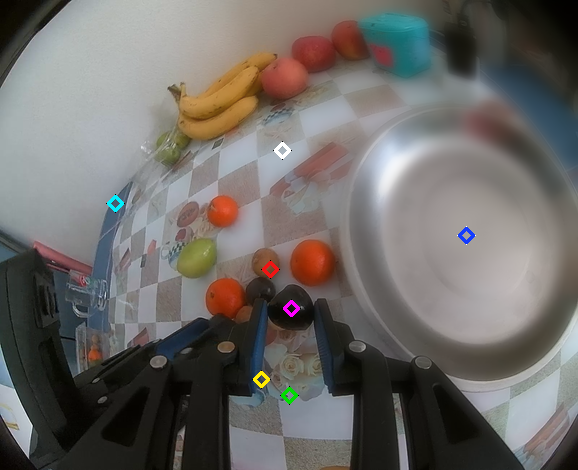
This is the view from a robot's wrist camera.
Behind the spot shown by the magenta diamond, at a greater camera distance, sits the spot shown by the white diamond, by 0.135 metres.
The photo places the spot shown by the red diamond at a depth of 0.190 metres.
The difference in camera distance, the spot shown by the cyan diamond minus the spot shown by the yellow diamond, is 0.405 metres.
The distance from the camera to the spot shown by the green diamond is 0.161 metres.
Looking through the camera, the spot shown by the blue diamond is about 0.135 metres away.
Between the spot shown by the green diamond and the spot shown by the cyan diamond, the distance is 0.780 metres.
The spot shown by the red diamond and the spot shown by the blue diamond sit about 0.169 metres from each other.
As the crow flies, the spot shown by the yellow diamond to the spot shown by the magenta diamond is 0.109 metres.
